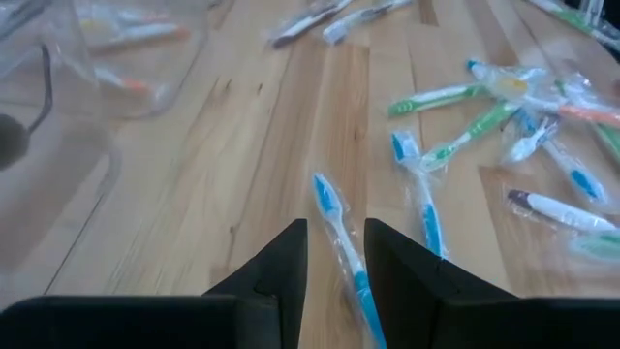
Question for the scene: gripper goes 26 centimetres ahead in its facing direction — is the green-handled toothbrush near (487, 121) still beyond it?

no

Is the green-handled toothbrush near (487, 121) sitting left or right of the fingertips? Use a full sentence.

Relative to my fingers, the green-handled toothbrush near (487, 121) is on my right.

